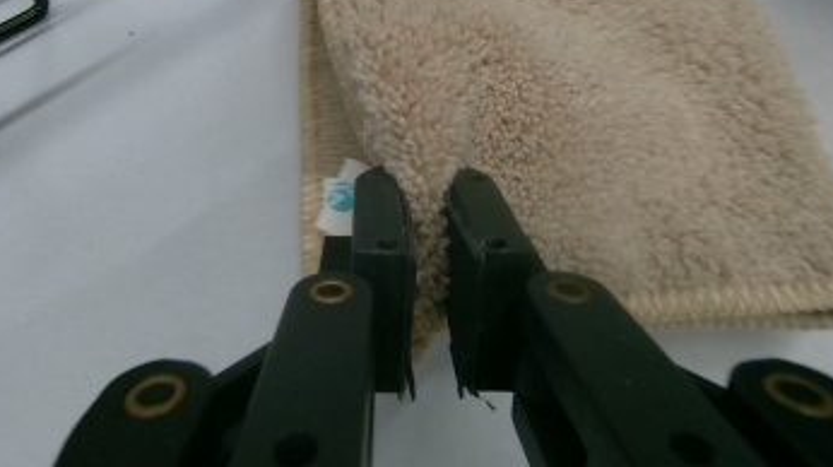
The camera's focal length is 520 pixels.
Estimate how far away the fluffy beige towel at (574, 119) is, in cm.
12.9
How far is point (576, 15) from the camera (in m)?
0.134
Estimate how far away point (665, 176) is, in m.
0.108
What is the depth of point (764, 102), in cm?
12.5
